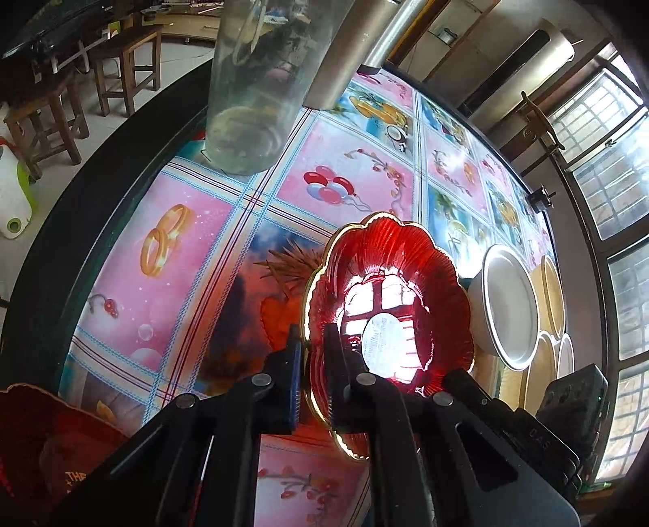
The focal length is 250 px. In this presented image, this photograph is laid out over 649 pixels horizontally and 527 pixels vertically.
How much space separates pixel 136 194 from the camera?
0.140 meters

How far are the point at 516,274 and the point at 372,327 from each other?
0.201 m

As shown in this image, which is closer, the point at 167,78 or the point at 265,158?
the point at 265,158

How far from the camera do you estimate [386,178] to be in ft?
0.773

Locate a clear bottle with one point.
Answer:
(259, 81)

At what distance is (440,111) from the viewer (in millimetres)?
395

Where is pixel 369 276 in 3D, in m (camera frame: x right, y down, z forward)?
(0.041, 0.007, 0.175)

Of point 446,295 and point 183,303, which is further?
point 446,295

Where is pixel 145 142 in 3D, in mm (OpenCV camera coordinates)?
(-135, -100, 152)

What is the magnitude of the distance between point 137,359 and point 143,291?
4.1 centimetres

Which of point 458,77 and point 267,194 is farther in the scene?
point 458,77

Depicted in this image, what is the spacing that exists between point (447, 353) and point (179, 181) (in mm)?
242

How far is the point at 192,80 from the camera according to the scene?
7.64 inches

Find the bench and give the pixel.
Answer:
(128, 44)

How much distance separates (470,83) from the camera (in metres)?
1.365

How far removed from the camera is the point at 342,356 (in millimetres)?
93

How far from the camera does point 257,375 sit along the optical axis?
80mm

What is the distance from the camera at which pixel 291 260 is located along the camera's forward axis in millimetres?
170

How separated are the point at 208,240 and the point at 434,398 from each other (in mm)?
150
